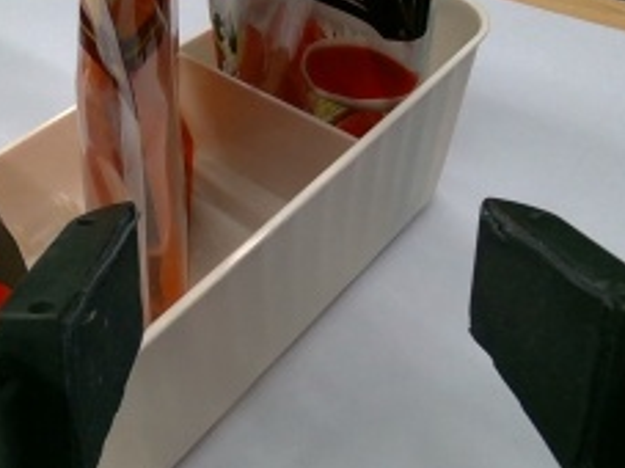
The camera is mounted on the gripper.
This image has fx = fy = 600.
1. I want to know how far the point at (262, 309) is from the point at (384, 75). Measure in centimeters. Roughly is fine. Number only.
9
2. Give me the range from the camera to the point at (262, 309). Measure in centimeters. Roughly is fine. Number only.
18
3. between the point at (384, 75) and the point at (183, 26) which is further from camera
point at (183, 26)
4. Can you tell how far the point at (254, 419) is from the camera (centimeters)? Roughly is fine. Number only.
22
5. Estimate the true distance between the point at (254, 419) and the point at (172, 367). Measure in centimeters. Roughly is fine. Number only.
7
